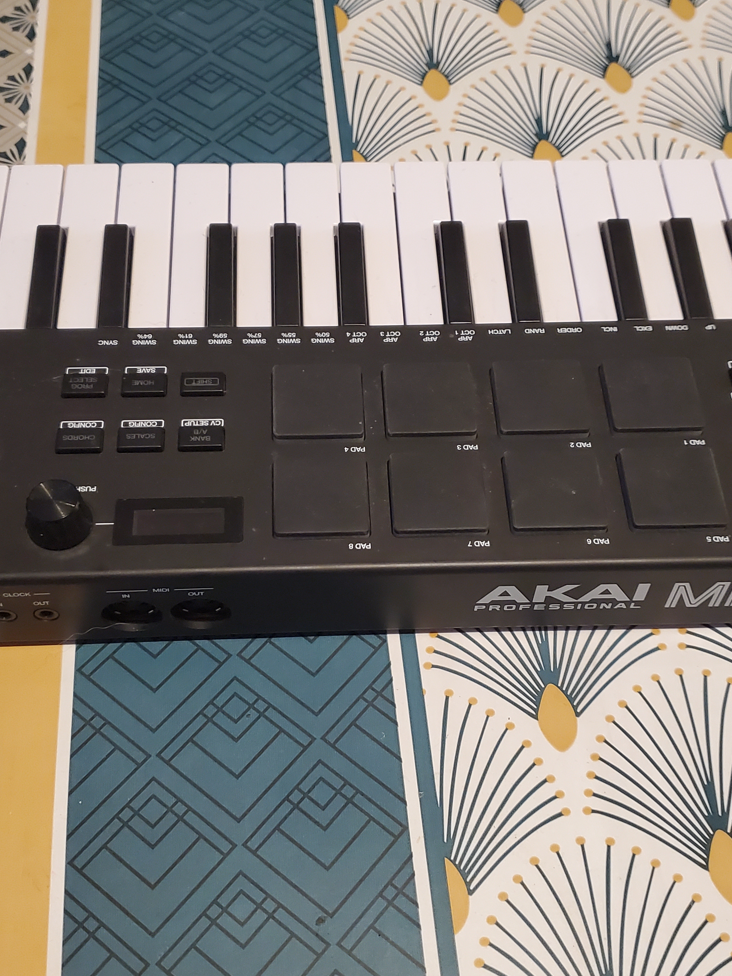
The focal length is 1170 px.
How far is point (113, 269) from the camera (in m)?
0.397
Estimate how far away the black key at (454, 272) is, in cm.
40.5
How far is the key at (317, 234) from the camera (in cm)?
42.0
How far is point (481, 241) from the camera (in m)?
0.416
